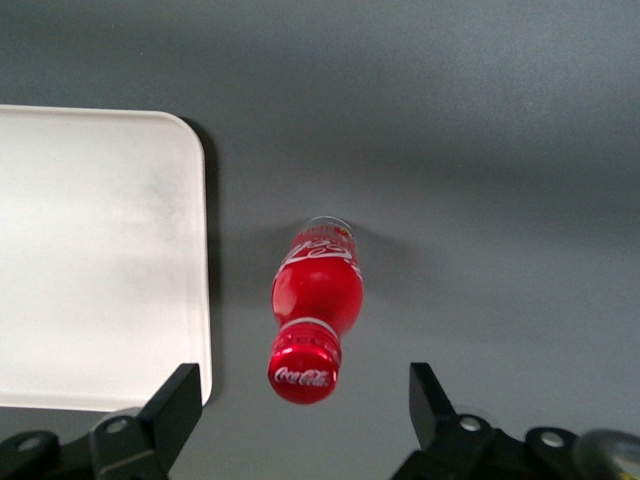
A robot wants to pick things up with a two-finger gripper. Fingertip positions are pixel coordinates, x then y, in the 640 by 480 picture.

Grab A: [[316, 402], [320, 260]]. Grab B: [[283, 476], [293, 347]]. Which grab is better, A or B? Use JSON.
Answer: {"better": "A", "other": "finger_hits_object"}

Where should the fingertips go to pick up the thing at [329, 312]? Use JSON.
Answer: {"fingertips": [[230, 324], [391, 329]]}

